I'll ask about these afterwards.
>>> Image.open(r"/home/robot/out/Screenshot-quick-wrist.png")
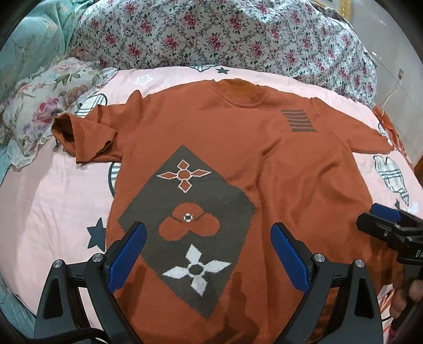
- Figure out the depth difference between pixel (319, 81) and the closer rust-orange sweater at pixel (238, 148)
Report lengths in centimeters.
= 21.8
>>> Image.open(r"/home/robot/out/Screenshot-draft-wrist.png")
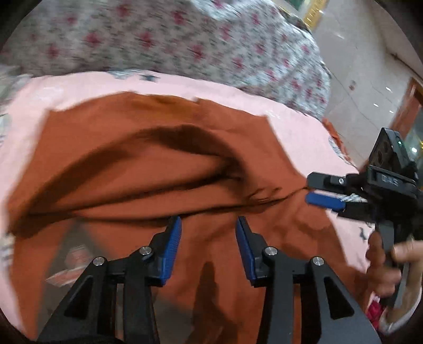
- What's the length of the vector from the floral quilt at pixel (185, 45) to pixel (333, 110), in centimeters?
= 148.7
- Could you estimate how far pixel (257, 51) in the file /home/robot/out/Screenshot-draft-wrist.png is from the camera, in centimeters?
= 42.6
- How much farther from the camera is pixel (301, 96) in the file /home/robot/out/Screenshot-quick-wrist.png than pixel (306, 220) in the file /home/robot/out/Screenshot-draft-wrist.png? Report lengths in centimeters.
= 19.9
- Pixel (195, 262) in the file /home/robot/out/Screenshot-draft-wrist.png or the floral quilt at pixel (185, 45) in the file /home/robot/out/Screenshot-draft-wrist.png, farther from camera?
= floral quilt at pixel (185, 45) in the file /home/robot/out/Screenshot-draft-wrist.png
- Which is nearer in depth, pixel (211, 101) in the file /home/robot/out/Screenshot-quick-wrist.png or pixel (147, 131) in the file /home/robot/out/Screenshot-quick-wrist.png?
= pixel (147, 131) in the file /home/robot/out/Screenshot-quick-wrist.png
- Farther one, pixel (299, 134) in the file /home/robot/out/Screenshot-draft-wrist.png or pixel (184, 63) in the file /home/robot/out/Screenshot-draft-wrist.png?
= pixel (299, 134) in the file /home/robot/out/Screenshot-draft-wrist.png
